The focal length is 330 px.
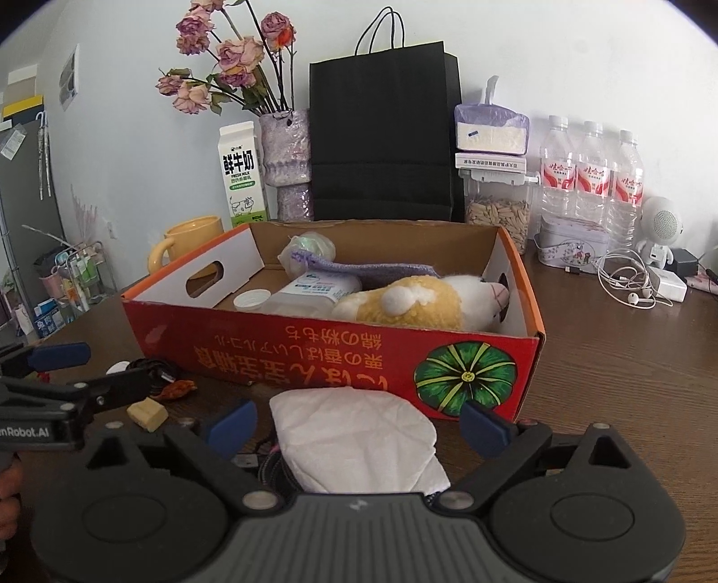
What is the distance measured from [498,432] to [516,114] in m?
0.43

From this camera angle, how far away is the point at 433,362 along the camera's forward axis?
0.18 meters

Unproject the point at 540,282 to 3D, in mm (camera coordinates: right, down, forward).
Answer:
(225, -51, 371)

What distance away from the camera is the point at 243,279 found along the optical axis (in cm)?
40.9

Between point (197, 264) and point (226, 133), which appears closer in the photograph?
point (197, 264)

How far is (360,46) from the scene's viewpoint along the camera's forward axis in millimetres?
474

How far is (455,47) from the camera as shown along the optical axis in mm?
411

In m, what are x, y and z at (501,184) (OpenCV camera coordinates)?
(0.199, -0.195, 0.407)

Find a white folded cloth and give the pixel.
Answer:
[354,437]

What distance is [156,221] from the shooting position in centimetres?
104.3

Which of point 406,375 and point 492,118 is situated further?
point 492,118

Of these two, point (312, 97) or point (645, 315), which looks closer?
point (645, 315)

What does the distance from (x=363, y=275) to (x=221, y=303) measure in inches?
7.18

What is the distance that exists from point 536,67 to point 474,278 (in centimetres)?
45.6

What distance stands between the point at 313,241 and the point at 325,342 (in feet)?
0.66

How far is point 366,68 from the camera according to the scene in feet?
1.38

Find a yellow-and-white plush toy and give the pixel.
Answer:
(417, 302)

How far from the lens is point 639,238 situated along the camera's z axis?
0.40 metres

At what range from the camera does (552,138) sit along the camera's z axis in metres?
0.41
